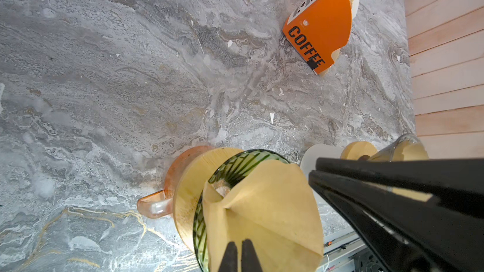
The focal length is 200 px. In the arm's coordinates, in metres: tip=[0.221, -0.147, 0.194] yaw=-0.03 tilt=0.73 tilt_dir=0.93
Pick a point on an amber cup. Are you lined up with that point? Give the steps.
Amber cup: at (155, 205)
Where the gripper would land if lowered straight down: (172, 196)
Error right in the picture ≈ -0.027 m
Error up in the picture ≈ 0.004 m
Picture right, in the arm's axes = (cos(yaw), sin(yaw)) = (cos(-0.03), sin(-0.03)) = (1.000, -0.030)
Picture up, in the arm's axes = (-sin(yaw), cos(yaw)) = (0.030, 1.000)
Move = error right × picture right + error up × picture up = -0.027 × (1.000, -0.030) + 0.004 × (0.030, 1.000) = (-0.027, 0.005) m
New position = tip + move = (0.221, -0.147) + (-0.027, 0.005) = (0.194, -0.142) m
Length of the move = √((-0.027)² + 0.005²) = 0.027 m
Lined up (within 0.02 m)? 0.027 ≥ 0.02, so no
